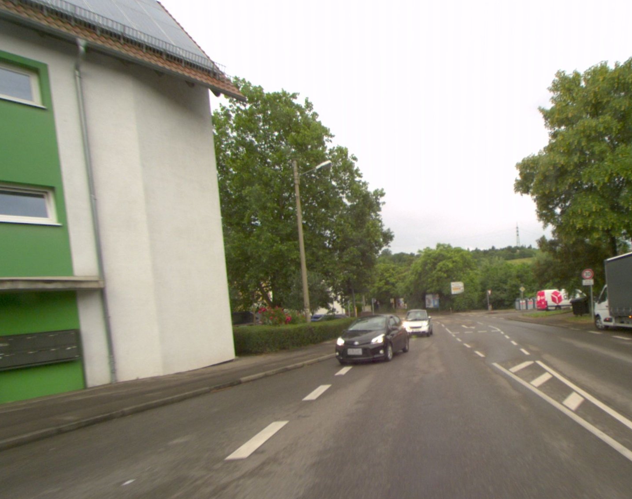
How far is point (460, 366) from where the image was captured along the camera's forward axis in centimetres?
1029

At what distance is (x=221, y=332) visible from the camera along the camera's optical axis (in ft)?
47.1

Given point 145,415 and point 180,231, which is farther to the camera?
point 180,231

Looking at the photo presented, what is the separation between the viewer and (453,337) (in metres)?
19.8

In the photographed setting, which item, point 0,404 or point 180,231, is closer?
point 0,404

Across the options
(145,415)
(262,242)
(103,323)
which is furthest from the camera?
(262,242)

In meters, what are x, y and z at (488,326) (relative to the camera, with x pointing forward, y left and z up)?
(26.57, -12.51, -5.43)

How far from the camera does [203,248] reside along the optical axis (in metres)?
14.3

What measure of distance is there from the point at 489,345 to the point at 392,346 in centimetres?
507

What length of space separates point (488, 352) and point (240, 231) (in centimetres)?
2196

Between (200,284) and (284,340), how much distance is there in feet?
15.9

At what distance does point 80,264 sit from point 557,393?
1143 centimetres

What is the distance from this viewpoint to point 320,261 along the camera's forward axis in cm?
2770

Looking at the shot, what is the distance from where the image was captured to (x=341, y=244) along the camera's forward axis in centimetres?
2766

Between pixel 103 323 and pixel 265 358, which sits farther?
pixel 265 358

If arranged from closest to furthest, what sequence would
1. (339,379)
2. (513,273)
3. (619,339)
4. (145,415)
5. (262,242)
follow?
(145,415)
(339,379)
(619,339)
(262,242)
(513,273)

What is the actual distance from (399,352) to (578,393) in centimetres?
718

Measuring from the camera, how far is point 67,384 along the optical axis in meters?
10.9

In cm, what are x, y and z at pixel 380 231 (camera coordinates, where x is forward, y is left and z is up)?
(3313, -557, 149)

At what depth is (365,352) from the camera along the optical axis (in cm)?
1166

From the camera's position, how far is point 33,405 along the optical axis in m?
10.3

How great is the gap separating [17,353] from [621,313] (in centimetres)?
1897

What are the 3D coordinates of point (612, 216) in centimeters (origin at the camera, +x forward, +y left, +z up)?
(1597, -1341, 174)
